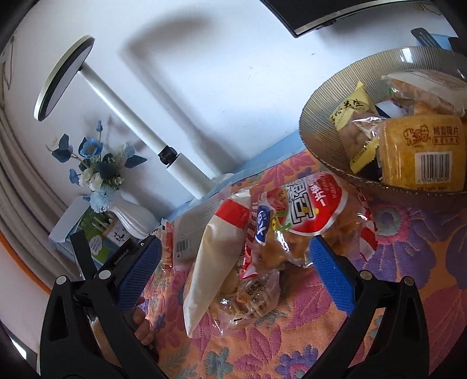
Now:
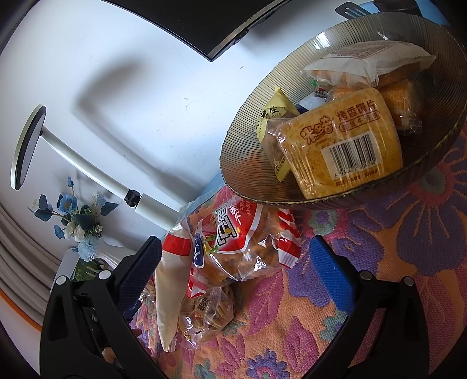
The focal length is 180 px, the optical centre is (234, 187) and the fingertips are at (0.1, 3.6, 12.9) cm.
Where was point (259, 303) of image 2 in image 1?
[309, 295]
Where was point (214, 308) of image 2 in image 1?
[263, 294]
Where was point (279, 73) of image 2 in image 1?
[356, 70]
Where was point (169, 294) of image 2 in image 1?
[212, 271]
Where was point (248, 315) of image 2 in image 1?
[292, 306]
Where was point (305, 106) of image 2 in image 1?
[383, 109]
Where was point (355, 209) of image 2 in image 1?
[416, 218]
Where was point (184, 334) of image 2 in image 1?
[214, 319]
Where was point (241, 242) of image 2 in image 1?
[320, 225]
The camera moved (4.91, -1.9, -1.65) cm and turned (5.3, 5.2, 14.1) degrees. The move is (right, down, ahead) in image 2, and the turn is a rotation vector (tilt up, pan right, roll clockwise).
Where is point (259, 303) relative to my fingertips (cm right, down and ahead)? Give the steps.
Match in image 1: (309, 295)
Lens distortion: too large to triangulate
Depth: about 13.2 cm
Right of the camera: about 2.2 cm
Down from the camera: about 10.2 cm
From the fingertips = (right, down, depth) - fingertips = (2.2, 10.2, 13.2) - (0.1, 3.6, 12.9) = (2.1, 6.6, 0.3) cm
Between the fingers? no
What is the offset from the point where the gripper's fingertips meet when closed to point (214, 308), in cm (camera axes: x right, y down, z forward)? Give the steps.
Match in image 1: (263, 294)
Lens distortion: too large to triangulate
Depth: about 12.8 cm
Right of the camera: about -1.7 cm
Down from the camera: about 10.3 cm
From the fingertips = (right, down, depth) - fingertips = (-1.7, 10.3, 12.8) - (0.1, 3.6, 12.9) = (-1.8, 6.7, -0.1) cm
Between the fingers? no
